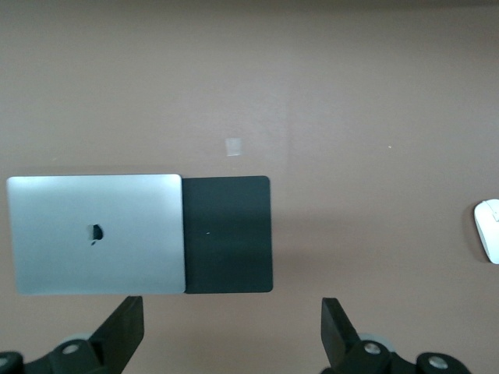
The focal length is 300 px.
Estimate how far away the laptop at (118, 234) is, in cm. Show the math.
Actual span ≈ 30.1 cm
Opposite edges: (11, 236), (182, 233)
Span in the image = √((182 - 11)² + (236 - 233)²) = 171 px
Distance from the camera = focal length × actual span / span in the image = 300 × 30.1 / 171 = 52.8 cm
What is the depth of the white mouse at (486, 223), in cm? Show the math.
Actual span ≈ 8.8 cm
Opposite edges: (486, 200), (486, 252)
Span in the image = 252 - 200 = 52 px
Distance from the camera = focal length × actual span / span in the image = 300 × 8.8 / 52 = 50.8 cm
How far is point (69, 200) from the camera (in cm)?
51.7
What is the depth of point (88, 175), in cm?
51.9
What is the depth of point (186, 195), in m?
0.522
